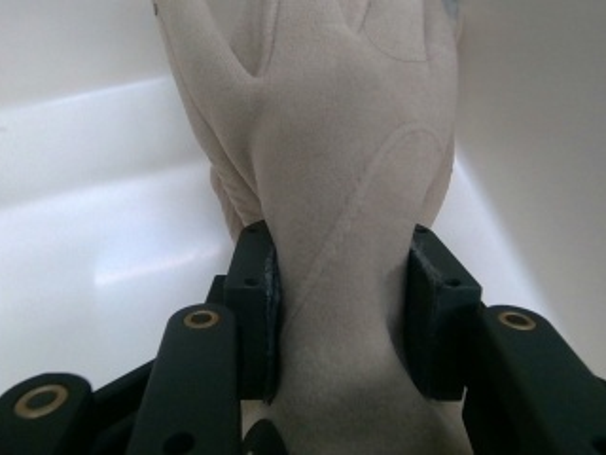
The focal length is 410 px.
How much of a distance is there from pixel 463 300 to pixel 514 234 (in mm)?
120

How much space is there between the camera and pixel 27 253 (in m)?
0.163

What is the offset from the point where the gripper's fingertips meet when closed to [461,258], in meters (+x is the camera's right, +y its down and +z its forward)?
(0.059, 0.006, 0.063)

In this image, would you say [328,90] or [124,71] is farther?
[124,71]

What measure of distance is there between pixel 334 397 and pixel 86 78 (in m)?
0.180

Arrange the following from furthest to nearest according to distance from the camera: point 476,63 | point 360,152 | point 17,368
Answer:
point 476,63 > point 17,368 > point 360,152

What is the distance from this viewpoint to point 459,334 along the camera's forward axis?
0.254 ft

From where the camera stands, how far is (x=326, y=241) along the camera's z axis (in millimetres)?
85

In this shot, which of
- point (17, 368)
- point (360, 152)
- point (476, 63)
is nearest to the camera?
point (360, 152)

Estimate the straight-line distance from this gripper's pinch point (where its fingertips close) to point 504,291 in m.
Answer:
0.098

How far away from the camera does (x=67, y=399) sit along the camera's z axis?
5.7 centimetres

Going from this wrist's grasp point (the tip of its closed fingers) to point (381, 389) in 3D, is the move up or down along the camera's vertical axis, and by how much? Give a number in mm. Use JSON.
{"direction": "down", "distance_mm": 23}

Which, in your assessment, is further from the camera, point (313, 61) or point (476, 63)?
point (476, 63)

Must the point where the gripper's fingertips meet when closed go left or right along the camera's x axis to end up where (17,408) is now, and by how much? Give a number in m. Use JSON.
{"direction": "left", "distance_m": 0.047}

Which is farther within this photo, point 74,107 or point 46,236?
point 74,107

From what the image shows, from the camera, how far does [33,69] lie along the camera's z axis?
17.4 centimetres

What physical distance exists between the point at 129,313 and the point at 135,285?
0.011 m

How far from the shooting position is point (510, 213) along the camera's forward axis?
18.0cm

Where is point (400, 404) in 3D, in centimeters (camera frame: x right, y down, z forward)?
(1.8, 3.3, 7.7)

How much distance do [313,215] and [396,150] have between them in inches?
0.94

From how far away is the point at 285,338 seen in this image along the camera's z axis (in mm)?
82

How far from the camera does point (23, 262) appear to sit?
6.34 inches

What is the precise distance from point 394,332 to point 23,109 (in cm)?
19.0

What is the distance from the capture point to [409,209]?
92 millimetres

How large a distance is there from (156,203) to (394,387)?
0.131 meters

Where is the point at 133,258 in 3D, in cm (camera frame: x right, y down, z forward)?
(-6.9, 1.3, 16.5)

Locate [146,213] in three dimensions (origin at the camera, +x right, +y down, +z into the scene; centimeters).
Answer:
(-6.6, -0.6, 17.2)
